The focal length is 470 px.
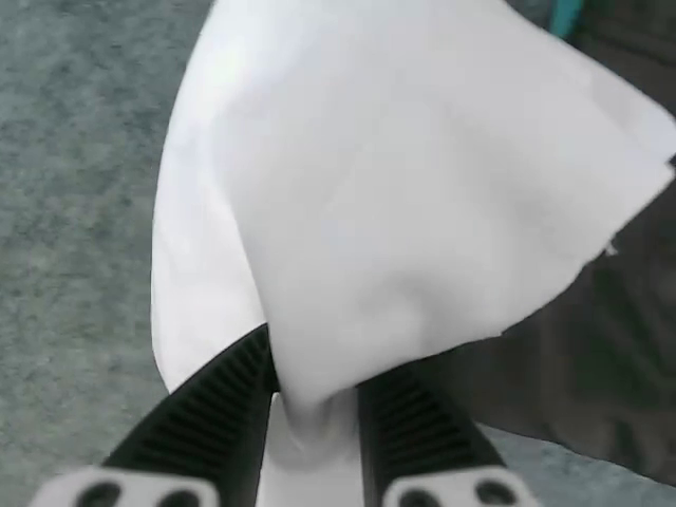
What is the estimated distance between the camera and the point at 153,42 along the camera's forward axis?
0.662 feet

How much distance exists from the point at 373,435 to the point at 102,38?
0.200 m

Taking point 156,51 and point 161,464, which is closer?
point 161,464

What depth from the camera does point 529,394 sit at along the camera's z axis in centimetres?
19.4

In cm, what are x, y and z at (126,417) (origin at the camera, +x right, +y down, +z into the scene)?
(-10.6, 7.8, 22.8)

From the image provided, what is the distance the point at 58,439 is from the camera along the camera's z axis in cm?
23.0

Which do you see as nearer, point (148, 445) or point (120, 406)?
point (148, 445)

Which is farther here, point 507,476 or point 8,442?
point 8,442

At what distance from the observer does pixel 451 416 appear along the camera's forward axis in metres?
0.093

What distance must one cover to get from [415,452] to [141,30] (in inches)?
7.88

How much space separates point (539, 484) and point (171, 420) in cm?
21.1

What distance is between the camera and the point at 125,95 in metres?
0.205

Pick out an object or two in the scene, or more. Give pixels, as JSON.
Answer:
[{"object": "dark cloth", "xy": [592, 349]}, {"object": "white shirt", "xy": [423, 189]}]

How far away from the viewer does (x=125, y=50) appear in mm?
202

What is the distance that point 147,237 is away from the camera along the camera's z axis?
215 millimetres

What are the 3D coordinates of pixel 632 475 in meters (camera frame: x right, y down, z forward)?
(0.141, 0.110, 0.235)

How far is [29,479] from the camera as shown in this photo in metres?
0.234
